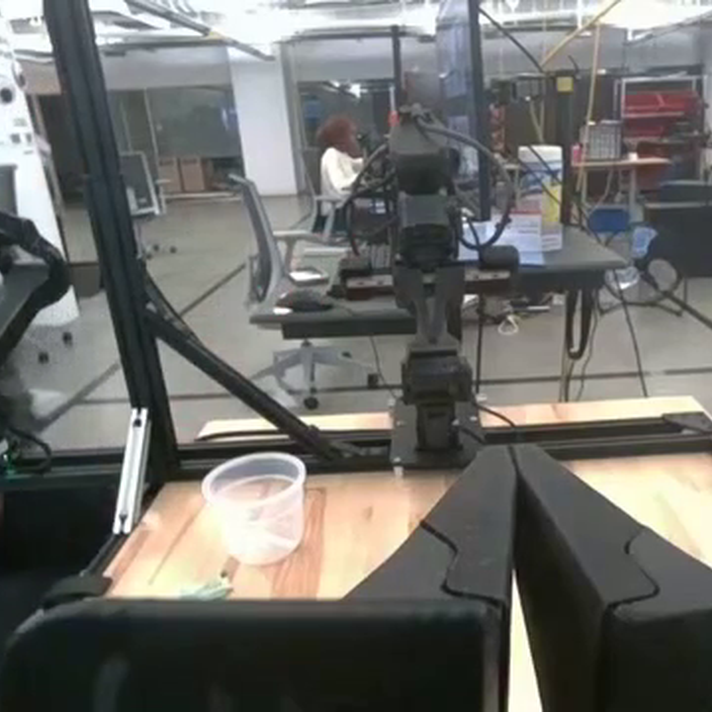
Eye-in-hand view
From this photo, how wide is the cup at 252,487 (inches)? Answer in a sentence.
The real-world width of the cup at 252,487 is close to 3.5 in.

